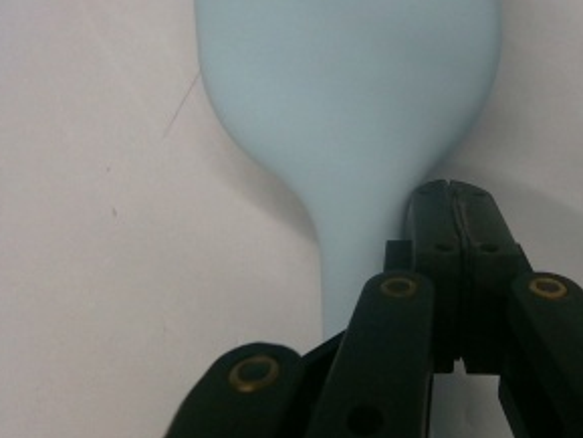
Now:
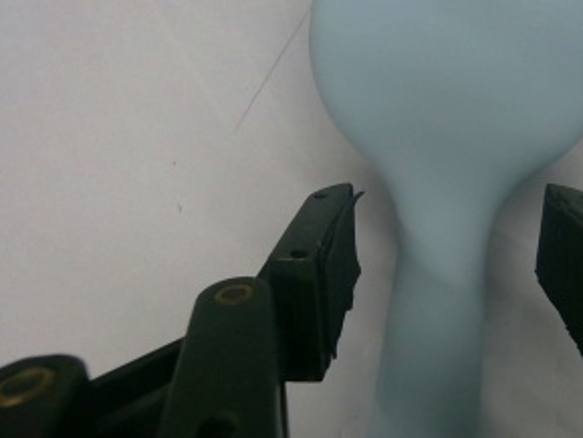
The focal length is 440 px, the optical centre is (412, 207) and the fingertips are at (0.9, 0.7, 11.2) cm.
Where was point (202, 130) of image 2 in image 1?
[133, 136]
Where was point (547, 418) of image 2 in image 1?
[459, 416]
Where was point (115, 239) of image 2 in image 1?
[57, 241]
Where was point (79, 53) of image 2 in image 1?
[19, 63]
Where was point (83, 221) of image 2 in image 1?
[27, 224]
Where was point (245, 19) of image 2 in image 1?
[171, 25]
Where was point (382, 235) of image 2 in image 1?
[296, 239]
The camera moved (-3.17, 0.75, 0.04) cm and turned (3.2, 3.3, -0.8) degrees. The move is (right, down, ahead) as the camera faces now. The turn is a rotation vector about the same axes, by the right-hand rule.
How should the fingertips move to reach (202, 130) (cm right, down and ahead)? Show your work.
Same point in image 1: (133, 136)
Lens distortion: small
With the camera's turn undone = (133, 136) rotated by (-3.2, -3.3, 0.8) degrees = (99, 155)
Parallax in x = 99 − 202 = -103 px
Pixels from centre = 99 − 412 = -313 px
Depth = (focal length × move right − pixels from centre × move ahead) ÷ parallax = (440 × (-3.17) − (-313) × 0.04) ÷ (-103) = (-1394.8 − (-12.52)) ÷ (-103) = -1382.28 ÷ (-103) = 13.4 cm
Right of the camera = (x − centre x) × depth ÷ focal length = (202 − 412) × 13.4 ÷ 440 = -6.4 cm
Down from the camera = (y − centre y) × depth ÷ focal length = (130 − 207) × 13.4 ÷ 440 = -2.3 cm
From the fingertips = (right, down, depth) − fingertips = (-6.4, -2.3, 13.4) − (0.9, 0.7, 11.2) = (-7.3, -3.0, 2.2) cm
Between the fingers? no
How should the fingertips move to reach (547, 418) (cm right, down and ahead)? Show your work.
Same point in image 1: (459, 416)
Lens distortion: small
With the camera's turn undone = (459, 416) rotated by (-3.2, -3.3, 0.8) degrees = (431, 446)
Parallax in x = 431 − 547 = -116 px
Pixels from centre = 431 − 412 = 19 px
Depth = (focal length × move right − pixels from centre × move ahead) ÷ parallax = (440 × (-3.17) − 19 × 0.04) ÷ (-116) = (-1394.8 − 0.76) ÷ (-116) = -1395.56 ÷ (-116) = 12.0 cm
Right of the camera = (x − centre x) × depth ÷ focal length = (547 − 412) × 12.0 ÷ 440 = 3.7 cm
Down from the camera = (y − centre y) × depth ÷ focal length = (418 − 207) × 12.0 ÷ 440 = 5.8 cm
From the fingertips = (right, down, depth) − fingertips = (3.7, 5.8, 12.0) − (0.9, 0.7, 11.2) = (2.8, 5.1, 0.8) cm
Between the fingers? no
